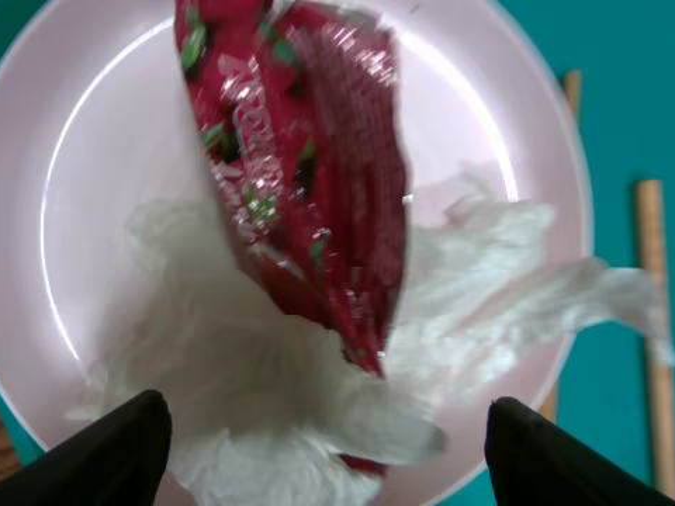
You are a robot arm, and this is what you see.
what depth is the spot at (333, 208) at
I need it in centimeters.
I'd estimate 11.7 centimeters.
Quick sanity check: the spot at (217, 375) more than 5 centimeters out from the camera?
Yes
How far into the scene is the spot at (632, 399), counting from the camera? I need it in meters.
The camera is 0.171 meters from the spot at (632, 399).
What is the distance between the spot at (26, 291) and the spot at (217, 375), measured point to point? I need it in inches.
Best guess: 2.5 inches.
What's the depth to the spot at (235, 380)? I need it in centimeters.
The spot at (235, 380) sits about 12.9 centimeters away.
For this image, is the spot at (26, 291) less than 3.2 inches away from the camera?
No
